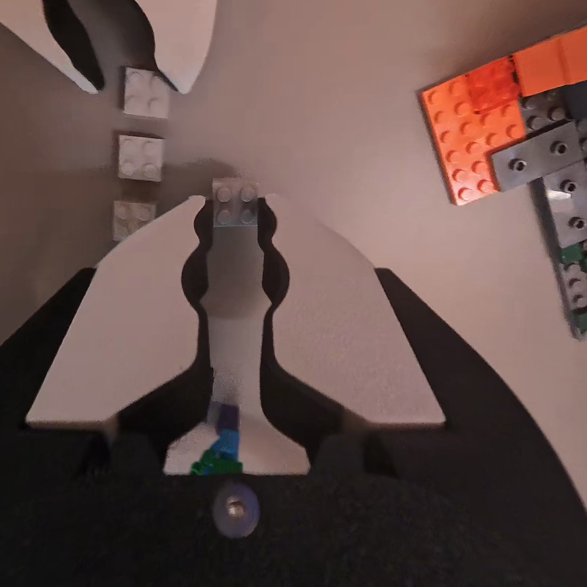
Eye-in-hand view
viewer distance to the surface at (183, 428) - 0.080 meters.
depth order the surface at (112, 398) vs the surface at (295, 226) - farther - The surface at (295, 226).
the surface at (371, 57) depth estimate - 0.146 meters.
